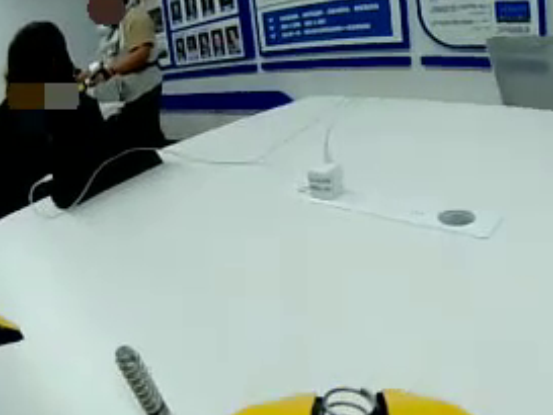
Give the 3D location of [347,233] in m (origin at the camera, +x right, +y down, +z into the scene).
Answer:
(0.074, 0.028, 0.442)

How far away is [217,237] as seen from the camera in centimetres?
48.5

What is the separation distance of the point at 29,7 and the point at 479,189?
4922mm

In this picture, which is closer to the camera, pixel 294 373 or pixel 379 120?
pixel 294 373

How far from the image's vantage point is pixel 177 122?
424.7 cm

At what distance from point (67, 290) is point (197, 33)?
3.403 meters

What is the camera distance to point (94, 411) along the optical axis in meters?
0.260

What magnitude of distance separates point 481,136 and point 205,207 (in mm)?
485

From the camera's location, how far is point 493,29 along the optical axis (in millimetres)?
1779

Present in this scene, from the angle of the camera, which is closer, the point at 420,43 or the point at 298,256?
the point at 298,256

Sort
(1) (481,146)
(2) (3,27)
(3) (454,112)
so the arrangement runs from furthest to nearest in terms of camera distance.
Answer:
(2) (3,27)
(3) (454,112)
(1) (481,146)

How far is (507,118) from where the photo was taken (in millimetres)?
775

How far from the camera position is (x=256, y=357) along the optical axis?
0.965 ft

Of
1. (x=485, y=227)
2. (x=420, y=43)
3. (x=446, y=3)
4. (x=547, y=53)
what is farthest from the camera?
(x=420, y=43)

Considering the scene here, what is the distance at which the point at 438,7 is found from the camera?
193.5 centimetres

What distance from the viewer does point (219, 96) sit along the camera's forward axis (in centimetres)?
354.8

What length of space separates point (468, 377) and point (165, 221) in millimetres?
427

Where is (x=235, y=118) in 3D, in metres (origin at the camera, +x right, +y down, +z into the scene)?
(-0.354, -0.745, 3.544)

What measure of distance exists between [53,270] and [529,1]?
2.104 m

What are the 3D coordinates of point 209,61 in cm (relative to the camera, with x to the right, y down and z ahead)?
(-59.6, -121.9, 344.4)

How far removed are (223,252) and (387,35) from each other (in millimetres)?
2161

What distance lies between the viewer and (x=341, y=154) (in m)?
0.696

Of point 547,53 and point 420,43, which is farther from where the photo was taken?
point 420,43
